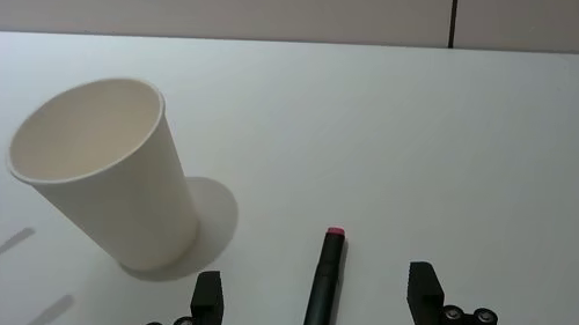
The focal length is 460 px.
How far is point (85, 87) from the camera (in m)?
0.287
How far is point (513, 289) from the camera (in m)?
0.282
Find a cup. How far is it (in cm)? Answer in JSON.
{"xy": [94, 149], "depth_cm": 30.2}
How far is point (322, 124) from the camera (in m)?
0.405
